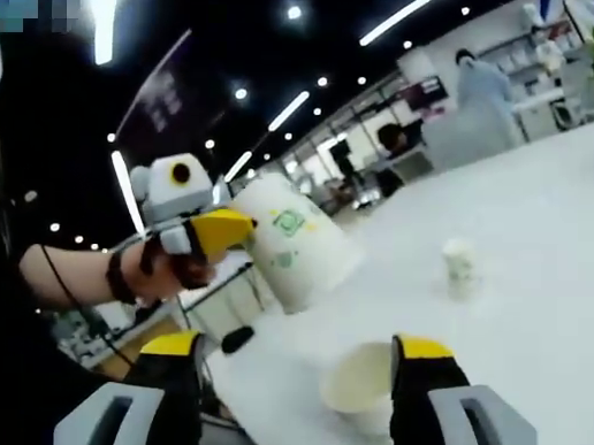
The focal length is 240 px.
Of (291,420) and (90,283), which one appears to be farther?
(291,420)

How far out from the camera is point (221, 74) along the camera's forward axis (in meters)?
0.552

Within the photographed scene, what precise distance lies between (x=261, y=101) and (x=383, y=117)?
287.0 centimetres

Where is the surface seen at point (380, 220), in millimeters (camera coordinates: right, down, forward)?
(324, -10, 912)

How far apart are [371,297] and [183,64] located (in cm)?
79.7

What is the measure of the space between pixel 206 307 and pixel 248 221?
0.625 metres

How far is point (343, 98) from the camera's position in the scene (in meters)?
5.090

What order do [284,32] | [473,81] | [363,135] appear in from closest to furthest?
[473,81]
[284,32]
[363,135]

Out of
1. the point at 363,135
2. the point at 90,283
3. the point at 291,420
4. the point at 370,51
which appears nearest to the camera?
the point at 90,283

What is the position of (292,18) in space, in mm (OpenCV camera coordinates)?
(-44, -2584, 2294)

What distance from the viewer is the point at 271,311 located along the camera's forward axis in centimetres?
65.0

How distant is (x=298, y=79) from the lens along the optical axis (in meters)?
3.772

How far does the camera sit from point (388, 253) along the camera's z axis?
0.603 meters

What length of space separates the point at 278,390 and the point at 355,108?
595.6 centimetres

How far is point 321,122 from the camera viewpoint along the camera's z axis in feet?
18.085

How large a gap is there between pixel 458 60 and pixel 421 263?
8.229 feet

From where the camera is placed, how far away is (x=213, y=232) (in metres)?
0.155

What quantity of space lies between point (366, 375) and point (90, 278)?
13.12 inches

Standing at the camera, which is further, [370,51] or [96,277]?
[370,51]

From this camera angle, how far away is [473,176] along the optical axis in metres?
0.737

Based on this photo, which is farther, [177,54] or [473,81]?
[473,81]

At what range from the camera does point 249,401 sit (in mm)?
317

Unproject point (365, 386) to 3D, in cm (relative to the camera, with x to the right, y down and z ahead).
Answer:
(5.1, 12.2, 14.7)
